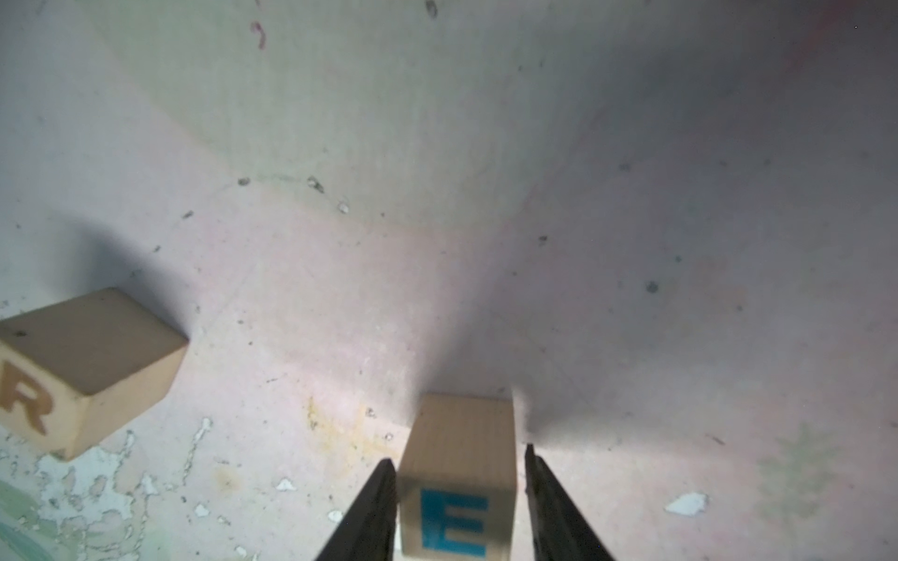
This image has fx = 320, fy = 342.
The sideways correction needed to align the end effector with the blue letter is 0.004 m left.
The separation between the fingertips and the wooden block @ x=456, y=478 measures 0.023 m.
